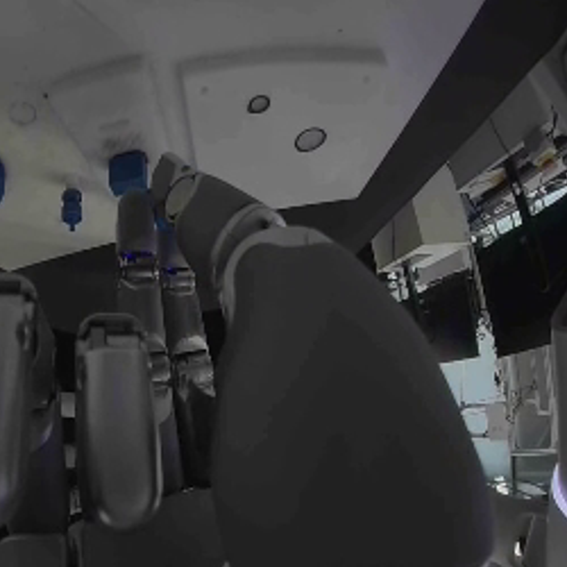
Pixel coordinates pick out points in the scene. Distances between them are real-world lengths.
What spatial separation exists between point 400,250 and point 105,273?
147.3 centimetres

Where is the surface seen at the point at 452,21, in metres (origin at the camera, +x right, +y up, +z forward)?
(0.099, 0.117, 0.139)

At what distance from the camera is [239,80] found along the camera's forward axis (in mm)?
144

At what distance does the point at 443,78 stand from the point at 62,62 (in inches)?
8.90

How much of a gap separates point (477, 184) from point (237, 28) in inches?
47.49

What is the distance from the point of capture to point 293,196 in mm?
277

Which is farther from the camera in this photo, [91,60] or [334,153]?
[334,153]

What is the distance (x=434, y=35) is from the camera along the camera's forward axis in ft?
0.48

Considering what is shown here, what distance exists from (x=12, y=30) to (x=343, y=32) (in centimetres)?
15.2

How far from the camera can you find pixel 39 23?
0.264 ft

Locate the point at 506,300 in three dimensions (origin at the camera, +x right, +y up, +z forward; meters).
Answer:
(0.873, -0.040, 1.036)

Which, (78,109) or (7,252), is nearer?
(78,109)

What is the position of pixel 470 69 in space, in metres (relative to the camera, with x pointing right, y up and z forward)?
(0.135, 0.119, 0.178)

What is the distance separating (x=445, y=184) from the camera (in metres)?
1.59

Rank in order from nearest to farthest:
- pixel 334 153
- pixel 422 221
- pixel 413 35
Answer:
pixel 413 35 → pixel 334 153 → pixel 422 221

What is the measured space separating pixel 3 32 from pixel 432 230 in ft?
5.42

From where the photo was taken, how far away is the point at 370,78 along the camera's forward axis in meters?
0.17

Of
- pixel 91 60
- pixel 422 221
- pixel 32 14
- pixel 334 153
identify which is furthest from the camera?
pixel 422 221

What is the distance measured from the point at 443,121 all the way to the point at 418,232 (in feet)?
4.34

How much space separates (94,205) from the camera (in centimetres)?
20.5

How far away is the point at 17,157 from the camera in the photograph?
132 millimetres

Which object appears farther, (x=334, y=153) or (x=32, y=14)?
(x=334, y=153)

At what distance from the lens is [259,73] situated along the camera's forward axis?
143mm
